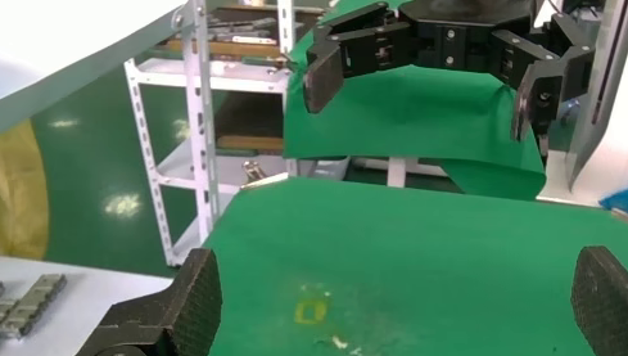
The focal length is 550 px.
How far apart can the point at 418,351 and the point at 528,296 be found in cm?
15.8

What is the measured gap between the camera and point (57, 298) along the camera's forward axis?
0.729 metres

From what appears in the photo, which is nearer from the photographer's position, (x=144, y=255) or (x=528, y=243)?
(x=528, y=243)

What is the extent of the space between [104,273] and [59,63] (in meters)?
0.351

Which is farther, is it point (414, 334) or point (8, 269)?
point (8, 269)

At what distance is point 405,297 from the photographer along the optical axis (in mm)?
631

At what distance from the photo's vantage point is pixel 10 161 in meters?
0.777

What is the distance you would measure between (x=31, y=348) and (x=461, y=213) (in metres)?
0.563

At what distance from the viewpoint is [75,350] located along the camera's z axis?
0.655 metres

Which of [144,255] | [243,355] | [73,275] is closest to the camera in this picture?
[243,355]

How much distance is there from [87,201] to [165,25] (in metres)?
1.851

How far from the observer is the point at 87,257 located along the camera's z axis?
2.065 m

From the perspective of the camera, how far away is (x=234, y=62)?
1.696 meters

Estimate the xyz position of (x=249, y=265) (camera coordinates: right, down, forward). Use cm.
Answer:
(-7.8, 11.0, 68.0)

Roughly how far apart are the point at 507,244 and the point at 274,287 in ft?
1.002

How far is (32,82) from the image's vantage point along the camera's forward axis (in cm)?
47.0

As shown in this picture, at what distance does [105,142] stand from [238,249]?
216.9 centimetres

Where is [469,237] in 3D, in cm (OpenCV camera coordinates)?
(20.6, 7.9, 70.8)

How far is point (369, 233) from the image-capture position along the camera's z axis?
0.722 m

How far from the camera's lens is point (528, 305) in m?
0.613

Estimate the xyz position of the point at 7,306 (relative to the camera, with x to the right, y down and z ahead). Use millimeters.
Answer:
(-378, 162, 703)

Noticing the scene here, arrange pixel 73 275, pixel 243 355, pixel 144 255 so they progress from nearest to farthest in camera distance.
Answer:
pixel 243 355 → pixel 73 275 → pixel 144 255
